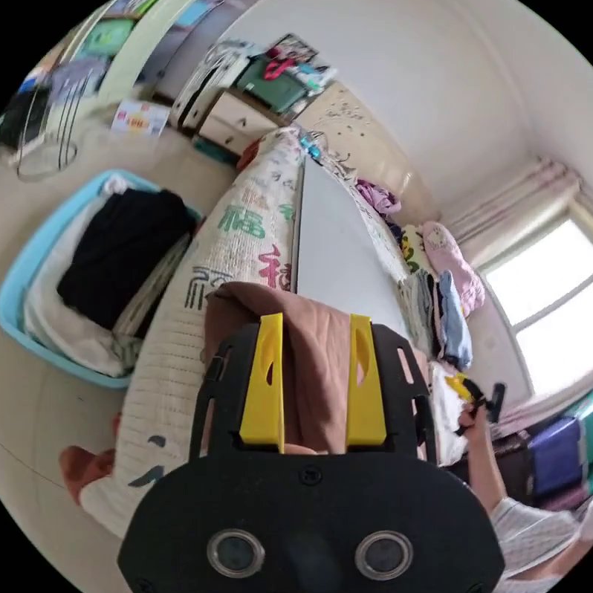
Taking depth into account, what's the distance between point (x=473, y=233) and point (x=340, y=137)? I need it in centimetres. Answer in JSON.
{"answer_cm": 160.9}
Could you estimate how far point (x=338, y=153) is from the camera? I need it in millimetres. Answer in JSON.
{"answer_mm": 1504}
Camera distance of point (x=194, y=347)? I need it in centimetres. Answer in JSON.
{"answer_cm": 19.5}
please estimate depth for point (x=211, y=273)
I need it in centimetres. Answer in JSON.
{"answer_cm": 26.3}
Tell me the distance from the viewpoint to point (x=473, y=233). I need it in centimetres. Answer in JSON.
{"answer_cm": 158.9}
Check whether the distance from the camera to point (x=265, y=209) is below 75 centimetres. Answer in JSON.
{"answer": true}
